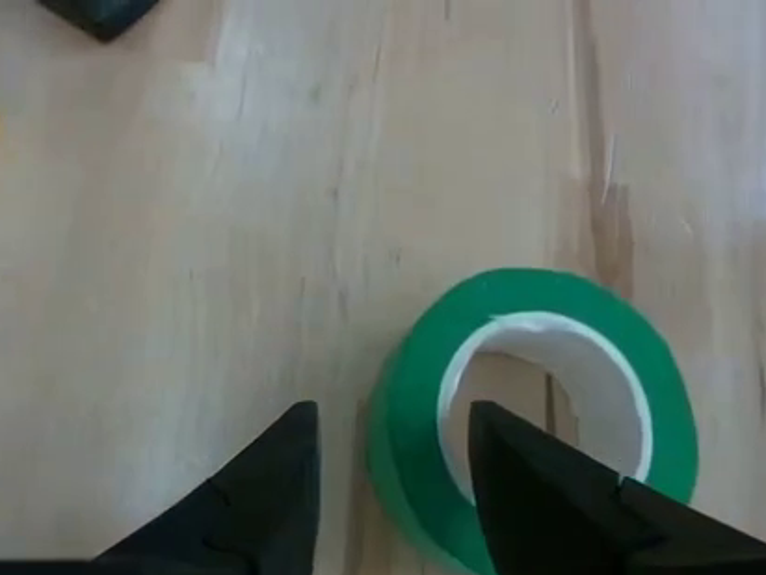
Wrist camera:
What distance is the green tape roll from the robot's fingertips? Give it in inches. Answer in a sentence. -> The green tape roll is located 1.4 inches from the end effector's fingertips.
